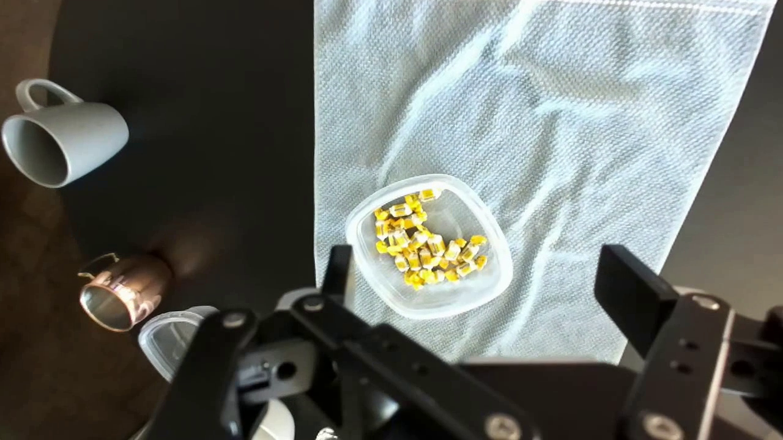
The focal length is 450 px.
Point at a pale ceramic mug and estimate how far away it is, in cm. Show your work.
Location: (94, 144)
Opposite edges: (41, 185), (79, 97)
Span in the image = √((79 - 41)² + (185 - 97)²) = 96 px
True span ≈ 12.0 cm
Distance = focal length × true span / span in the image = 450 × 12.0 / 96 = 56.2 cm
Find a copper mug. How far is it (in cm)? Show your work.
Location: (144, 281)
Opposite edges: (124, 332), (126, 257)
Span in the image = √((126 - 124)² + (332 - 257)²) = 75 px
True span ≈ 11.1 cm
Distance = focal length × true span / span in the image = 450 × 11.1 / 75 = 66.6 cm
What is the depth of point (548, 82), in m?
0.433
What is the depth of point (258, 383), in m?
0.114
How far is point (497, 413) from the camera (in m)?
0.071
